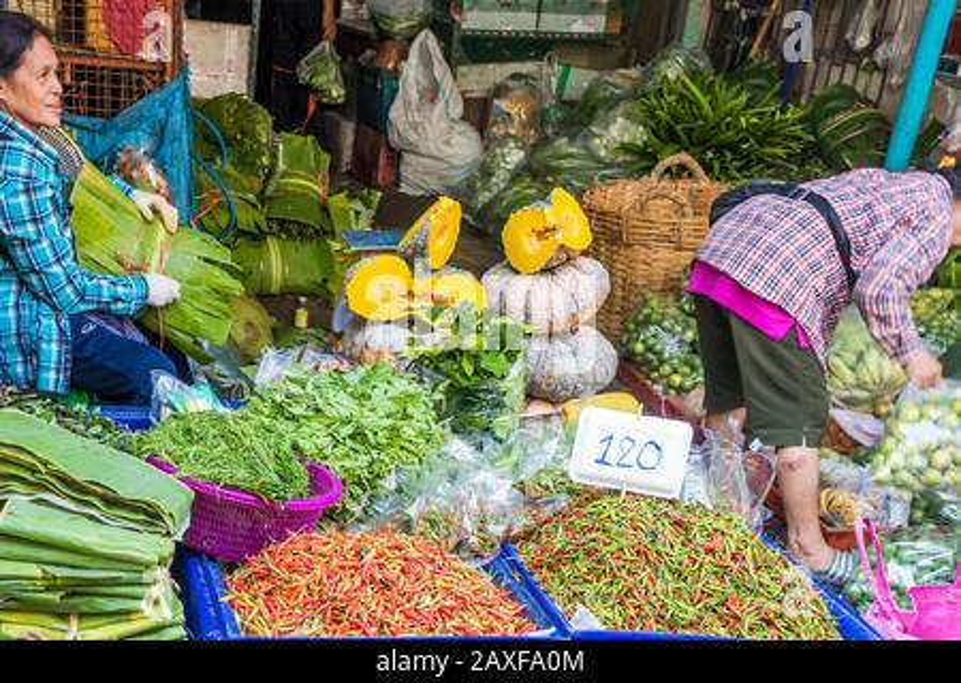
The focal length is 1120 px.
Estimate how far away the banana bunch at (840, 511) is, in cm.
367.4
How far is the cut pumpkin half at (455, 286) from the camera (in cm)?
402.7
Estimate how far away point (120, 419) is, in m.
3.079
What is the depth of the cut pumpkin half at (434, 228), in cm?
415.6
